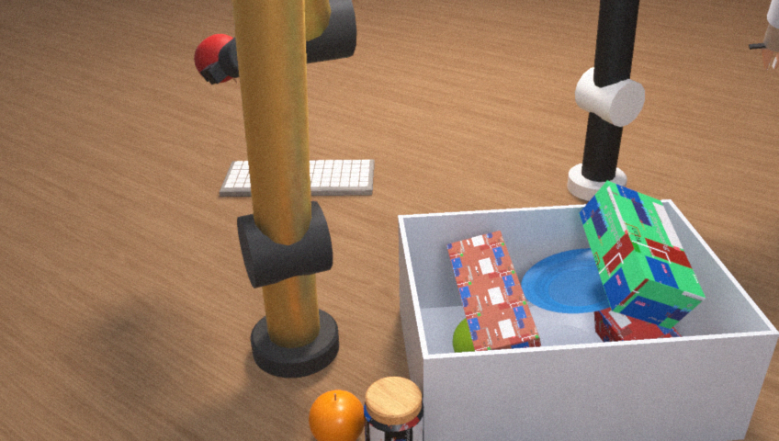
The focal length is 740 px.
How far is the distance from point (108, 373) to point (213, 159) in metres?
0.659

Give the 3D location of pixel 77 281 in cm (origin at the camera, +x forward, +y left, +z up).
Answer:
(121.9, 51.7, -10.1)

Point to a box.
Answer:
[639, 256]

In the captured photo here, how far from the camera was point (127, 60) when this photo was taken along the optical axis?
2.148 m

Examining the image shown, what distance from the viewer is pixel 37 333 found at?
3.637ft

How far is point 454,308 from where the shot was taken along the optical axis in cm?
113.5

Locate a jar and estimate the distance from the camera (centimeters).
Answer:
(393, 411), 79.4 centimeters

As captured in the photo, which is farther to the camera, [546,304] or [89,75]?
[89,75]

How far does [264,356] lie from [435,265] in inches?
11.15

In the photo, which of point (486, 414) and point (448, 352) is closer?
point (486, 414)

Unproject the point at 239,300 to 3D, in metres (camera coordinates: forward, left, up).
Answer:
(1.166, 0.238, -0.128)

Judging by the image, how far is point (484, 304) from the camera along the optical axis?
916 mm

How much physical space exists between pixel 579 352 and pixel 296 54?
1.456 ft

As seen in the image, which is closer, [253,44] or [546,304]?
[253,44]

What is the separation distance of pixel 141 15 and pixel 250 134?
6.397ft

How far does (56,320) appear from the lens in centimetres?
113.4

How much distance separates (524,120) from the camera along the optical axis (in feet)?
5.679

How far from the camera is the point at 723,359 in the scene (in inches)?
32.85

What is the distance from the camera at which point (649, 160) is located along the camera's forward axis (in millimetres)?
1548
